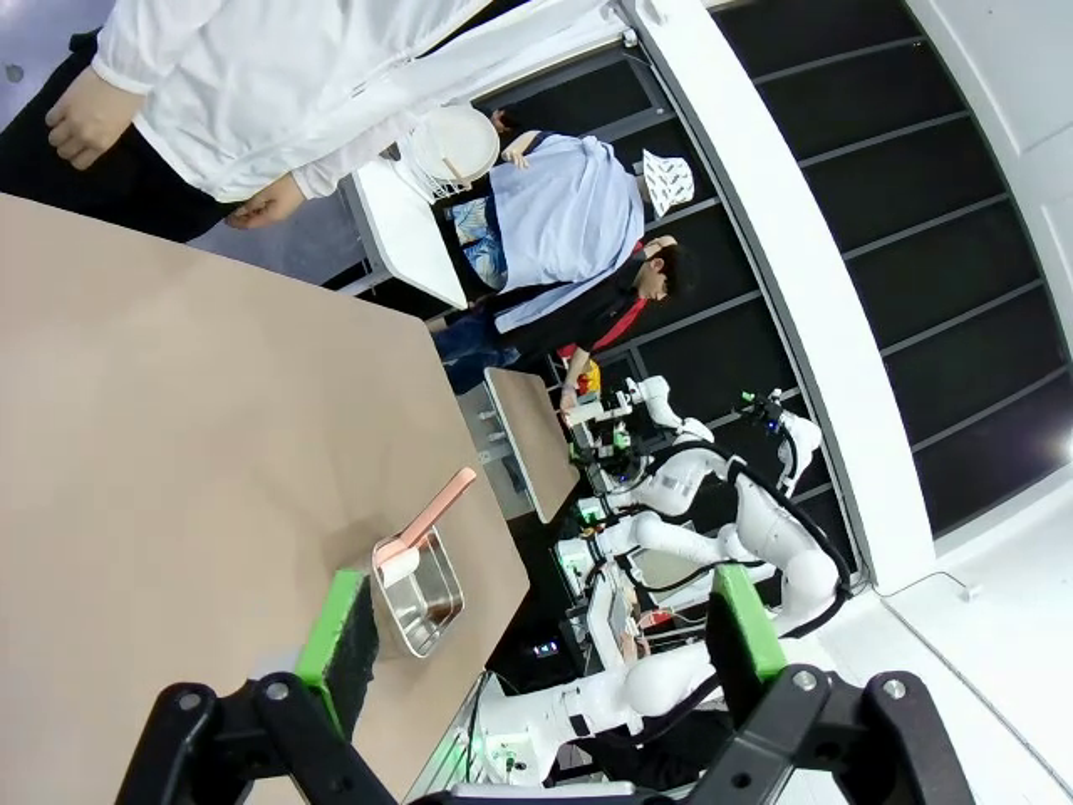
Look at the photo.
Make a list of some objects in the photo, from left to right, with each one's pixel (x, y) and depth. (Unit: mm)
pink handled brush: [396, 559], 610 mm
silver metal tray: [416, 611], 706 mm
white bucket hat: [668, 181], 2026 mm

